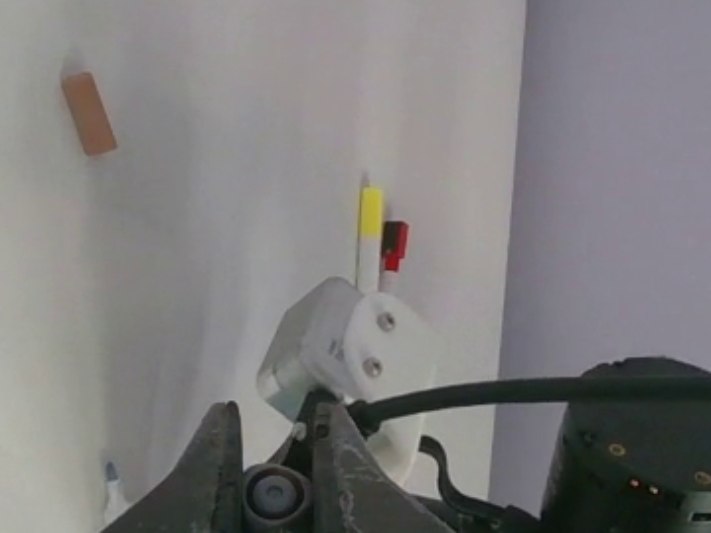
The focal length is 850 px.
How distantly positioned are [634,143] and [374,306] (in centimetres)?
62.6

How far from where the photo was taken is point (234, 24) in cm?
42.2

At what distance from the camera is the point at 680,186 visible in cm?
78.5

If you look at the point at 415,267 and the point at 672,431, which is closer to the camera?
the point at 672,431

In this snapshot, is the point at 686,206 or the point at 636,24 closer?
the point at 686,206

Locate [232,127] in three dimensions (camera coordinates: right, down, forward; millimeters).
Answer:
(-62, -68, 418)

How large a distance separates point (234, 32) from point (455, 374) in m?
0.355

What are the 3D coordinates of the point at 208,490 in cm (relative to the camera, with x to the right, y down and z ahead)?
(-1.8, 2.8, 10.1)

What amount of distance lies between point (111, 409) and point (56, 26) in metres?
0.152

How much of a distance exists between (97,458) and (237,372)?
0.100 m

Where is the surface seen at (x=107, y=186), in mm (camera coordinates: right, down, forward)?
(-102, -32, 342)

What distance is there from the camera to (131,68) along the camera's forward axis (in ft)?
1.170

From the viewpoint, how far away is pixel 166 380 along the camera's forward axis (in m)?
0.373

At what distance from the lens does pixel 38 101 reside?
31.1 cm

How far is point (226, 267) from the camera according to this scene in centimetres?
41.2

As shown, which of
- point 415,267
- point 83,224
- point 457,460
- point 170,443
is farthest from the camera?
point 457,460

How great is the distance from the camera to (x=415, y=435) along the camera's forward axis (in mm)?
237

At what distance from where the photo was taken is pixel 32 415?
0.305m

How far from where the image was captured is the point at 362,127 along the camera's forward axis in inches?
21.25

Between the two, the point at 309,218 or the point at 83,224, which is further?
the point at 309,218

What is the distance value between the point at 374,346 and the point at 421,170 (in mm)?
393

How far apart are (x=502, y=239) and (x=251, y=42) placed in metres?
0.401

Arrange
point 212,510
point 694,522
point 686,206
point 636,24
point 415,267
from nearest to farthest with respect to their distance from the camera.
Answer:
1. point 212,510
2. point 694,522
3. point 415,267
4. point 686,206
5. point 636,24
